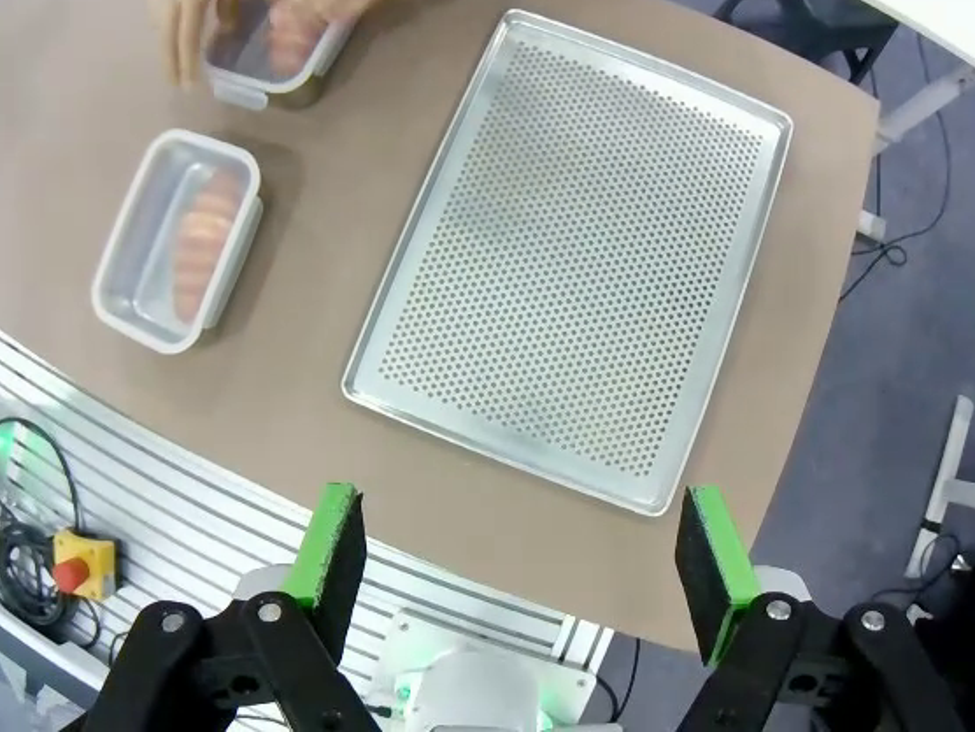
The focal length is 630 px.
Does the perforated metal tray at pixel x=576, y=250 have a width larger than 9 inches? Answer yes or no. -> Yes
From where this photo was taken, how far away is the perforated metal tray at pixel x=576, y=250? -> About 22.3 inches
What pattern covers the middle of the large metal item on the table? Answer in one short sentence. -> It is covered with rows of small round holes.
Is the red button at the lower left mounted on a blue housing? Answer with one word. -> No
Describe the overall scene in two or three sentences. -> A brown work surface is seen from above, with a silver metal sheet on it and two clear containers holding pinkish-orange items to the left. A person's hands are at one of the containers near the top edge. Black gripper fingers with green pads reach in from the bottom, and a grey floor with cables shows on the right.
